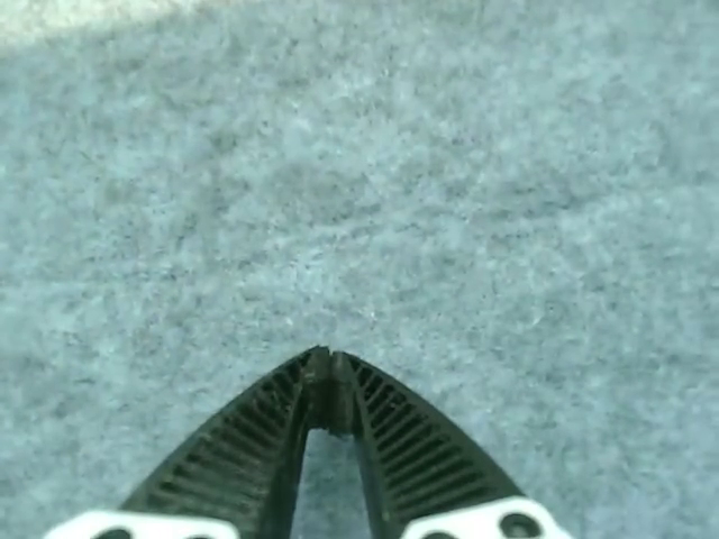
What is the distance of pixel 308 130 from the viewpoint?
5.41 inches

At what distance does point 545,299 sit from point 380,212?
0.156 feet

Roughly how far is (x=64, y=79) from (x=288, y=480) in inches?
5.10

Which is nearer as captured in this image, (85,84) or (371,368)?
(371,368)

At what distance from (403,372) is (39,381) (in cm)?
9.6

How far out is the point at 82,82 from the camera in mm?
145

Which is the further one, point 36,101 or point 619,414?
point 36,101

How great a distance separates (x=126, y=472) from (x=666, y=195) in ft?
0.505

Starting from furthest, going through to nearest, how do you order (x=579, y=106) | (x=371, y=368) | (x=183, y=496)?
(x=579, y=106)
(x=371, y=368)
(x=183, y=496)

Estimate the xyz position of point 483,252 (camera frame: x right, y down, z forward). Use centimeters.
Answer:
(2.9, -0.5, 13.0)

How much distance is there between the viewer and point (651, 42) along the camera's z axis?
0.441 feet

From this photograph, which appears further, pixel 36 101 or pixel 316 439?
pixel 36 101

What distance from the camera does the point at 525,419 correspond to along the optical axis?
0.406ft

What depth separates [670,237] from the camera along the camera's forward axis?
0.127m

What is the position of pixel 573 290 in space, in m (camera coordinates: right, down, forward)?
(0.050, 0.005, 0.127)

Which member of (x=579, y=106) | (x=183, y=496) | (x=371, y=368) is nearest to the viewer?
(x=183, y=496)

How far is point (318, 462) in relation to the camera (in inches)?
4.72

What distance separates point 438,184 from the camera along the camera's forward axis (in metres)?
0.133

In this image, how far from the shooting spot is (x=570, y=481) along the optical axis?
12.1 centimetres

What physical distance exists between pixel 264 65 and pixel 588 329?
0.111 metres

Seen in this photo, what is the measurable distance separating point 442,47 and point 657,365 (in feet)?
0.323

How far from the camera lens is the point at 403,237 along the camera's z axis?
132 millimetres

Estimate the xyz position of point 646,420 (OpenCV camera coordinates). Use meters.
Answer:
(0.066, 0.036, 0.122)
